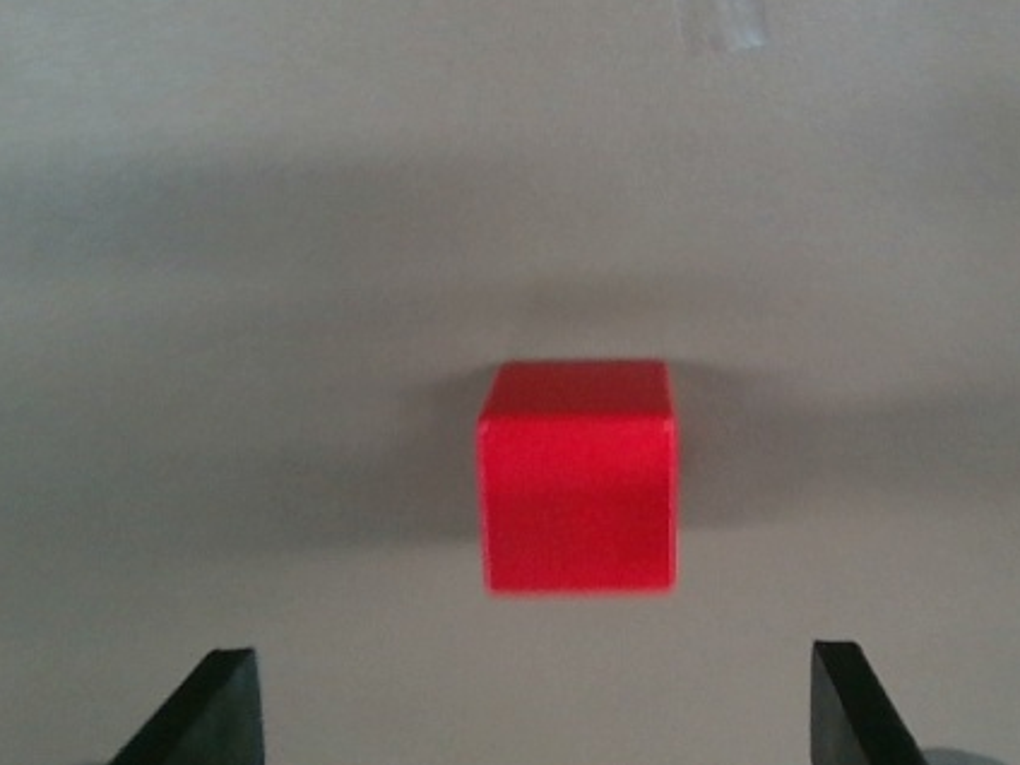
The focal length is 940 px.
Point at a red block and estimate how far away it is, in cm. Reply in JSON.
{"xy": [578, 434], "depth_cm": 23.3}
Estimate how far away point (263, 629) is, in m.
0.298
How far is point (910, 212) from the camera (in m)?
0.265
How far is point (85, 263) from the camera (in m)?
0.268
